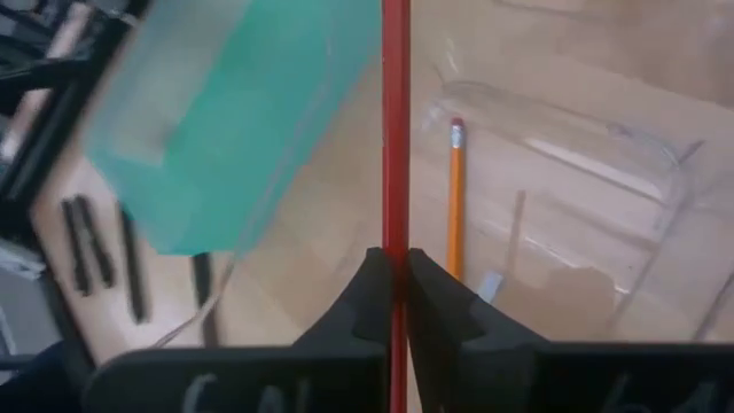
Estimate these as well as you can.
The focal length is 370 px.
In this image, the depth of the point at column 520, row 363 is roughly 4 cm.
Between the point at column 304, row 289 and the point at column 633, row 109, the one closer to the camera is the point at column 633, row 109.
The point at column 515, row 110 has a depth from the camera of 22 cm.
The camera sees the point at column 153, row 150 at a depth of 37 cm.
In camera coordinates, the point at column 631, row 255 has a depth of 18 cm.
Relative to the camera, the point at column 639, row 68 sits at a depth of 19 cm.
